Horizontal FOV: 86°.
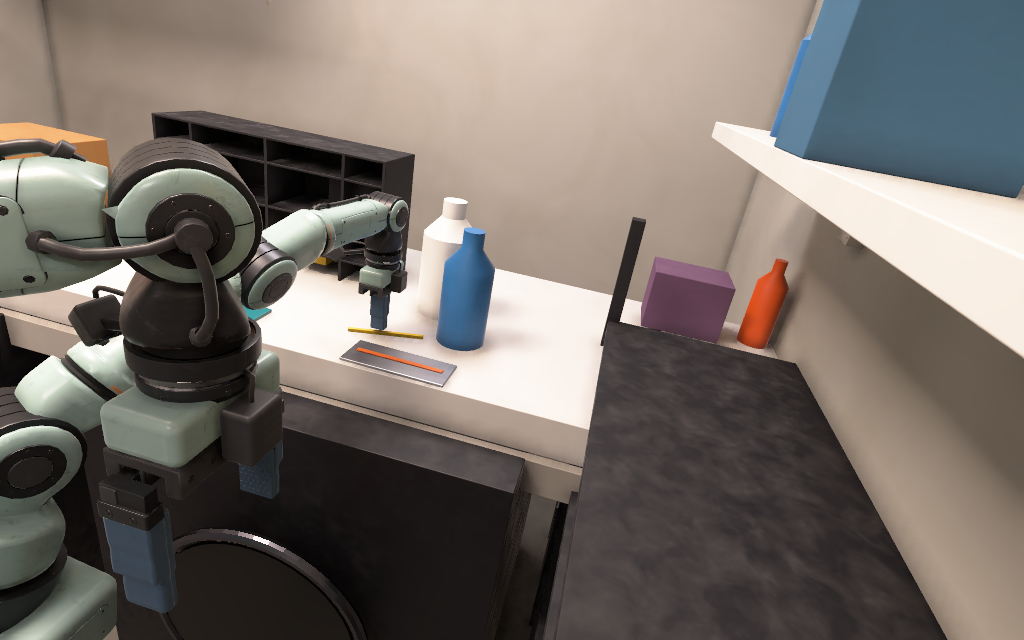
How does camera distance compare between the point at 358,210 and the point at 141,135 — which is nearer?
the point at 358,210

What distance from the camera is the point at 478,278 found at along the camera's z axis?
3.439 ft

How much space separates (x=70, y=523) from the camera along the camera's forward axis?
138.3 cm

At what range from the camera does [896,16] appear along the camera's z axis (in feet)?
1.642

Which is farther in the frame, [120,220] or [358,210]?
[358,210]

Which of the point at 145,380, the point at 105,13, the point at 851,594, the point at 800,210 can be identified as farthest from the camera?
the point at 105,13

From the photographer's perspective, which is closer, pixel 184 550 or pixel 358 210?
pixel 358 210

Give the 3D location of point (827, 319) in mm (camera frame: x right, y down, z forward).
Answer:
(606, -1, 1063)

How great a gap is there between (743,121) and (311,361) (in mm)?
1611

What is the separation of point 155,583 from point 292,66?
2.230m

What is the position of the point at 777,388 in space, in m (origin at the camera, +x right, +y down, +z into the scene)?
(0.501, 0.129, 1.045)

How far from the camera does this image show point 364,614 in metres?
1.070

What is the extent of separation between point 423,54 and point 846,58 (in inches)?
69.71

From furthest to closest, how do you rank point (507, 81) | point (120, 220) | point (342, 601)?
point (507, 81) → point (342, 601) → point (120, 220)

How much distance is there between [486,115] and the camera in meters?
2.040

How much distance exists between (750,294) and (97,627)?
5.290ft

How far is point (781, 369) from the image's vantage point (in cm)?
112.6

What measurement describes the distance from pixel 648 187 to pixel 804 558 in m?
1.564

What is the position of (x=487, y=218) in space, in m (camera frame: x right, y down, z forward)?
(-0.097, -0.401, 2.187)

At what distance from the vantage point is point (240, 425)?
0.319 m

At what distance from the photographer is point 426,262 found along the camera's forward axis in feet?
3.874

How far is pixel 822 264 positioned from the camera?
115.3cm

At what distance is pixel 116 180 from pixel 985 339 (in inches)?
32.20
